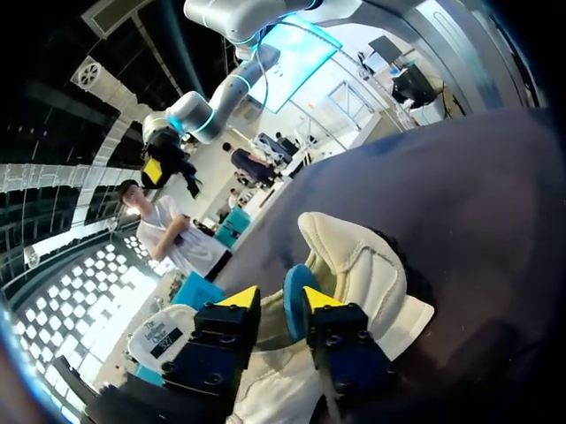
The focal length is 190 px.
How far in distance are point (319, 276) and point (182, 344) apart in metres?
0.130

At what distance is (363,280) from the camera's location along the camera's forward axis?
3.63 inches

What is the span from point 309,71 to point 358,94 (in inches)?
66.99

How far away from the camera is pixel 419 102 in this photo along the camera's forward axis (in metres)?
1.302

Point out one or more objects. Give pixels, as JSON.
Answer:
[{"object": "blue insole", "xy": [294, 305]}]

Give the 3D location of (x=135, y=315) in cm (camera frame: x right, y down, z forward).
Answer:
(-522.5, 357.0, 442.7)

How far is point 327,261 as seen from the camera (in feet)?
0.319

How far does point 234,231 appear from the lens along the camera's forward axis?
1.462 m

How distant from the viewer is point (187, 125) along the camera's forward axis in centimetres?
42.9

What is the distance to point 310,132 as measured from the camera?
4105 mm

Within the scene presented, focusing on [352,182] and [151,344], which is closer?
[151,344]

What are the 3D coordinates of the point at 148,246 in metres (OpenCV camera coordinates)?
(-0.933, 0.215, 1.053)

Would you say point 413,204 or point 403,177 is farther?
point 403,177

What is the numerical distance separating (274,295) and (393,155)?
0.317m

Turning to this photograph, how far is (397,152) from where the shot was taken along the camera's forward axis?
0.285m

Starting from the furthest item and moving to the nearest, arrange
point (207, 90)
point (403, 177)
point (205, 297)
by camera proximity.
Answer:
point (207, 90) → point (205, 297) → point (403, 177)

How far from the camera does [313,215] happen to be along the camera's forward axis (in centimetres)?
11.0

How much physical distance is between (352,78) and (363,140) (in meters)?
1.120
